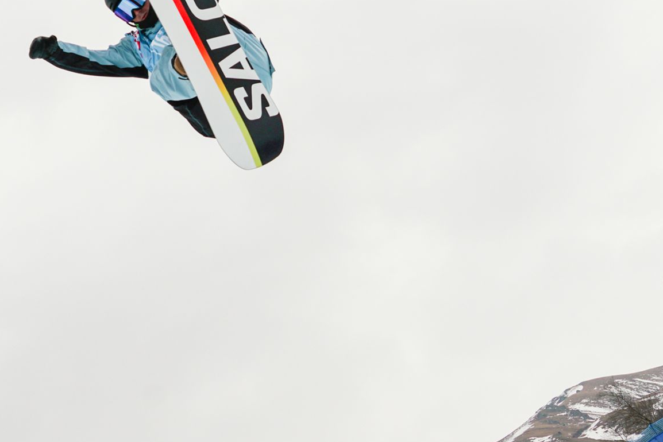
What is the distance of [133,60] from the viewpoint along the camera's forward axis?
525 cm

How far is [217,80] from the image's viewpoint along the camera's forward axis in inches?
176

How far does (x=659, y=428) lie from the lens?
10.8m

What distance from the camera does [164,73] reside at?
5.01 m

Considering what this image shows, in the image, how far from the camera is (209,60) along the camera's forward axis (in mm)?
4485

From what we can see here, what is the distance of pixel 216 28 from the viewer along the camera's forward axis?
180 inches

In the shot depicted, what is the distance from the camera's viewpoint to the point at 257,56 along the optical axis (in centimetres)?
510

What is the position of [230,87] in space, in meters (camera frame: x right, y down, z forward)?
(-0.65, -0.85, 4.47)

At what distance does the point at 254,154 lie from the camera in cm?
453

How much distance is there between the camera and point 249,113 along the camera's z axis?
14.7ft

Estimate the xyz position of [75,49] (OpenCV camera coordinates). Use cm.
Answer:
(-182, -123, 504)
